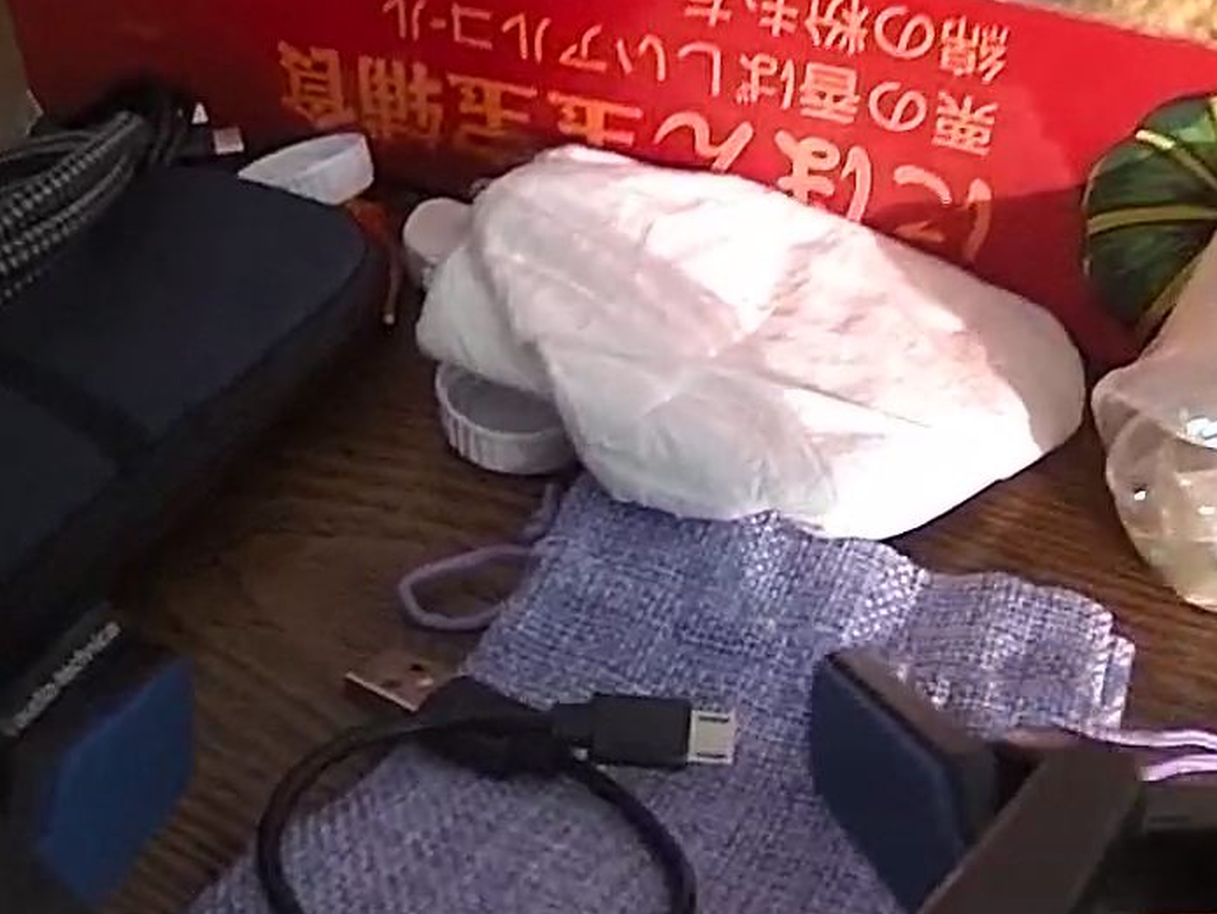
Input: Measured from the camera's view, what's the offset of the white crumpled bag at (733, 344) from the red cardboard box at (681, 99) in left/right, up/down and forward/back? In mm, please.
Output: 4 to the right, 46 down, 29 back
Input: Considering the location of the white crumpled bag at (733, 344), what displacement along the camera's left/right, up/down and forward/back would the purple pouch at (681, 678) need to reach it? In mm, please.
Output: 13 to the right, 47 up, 34 forward
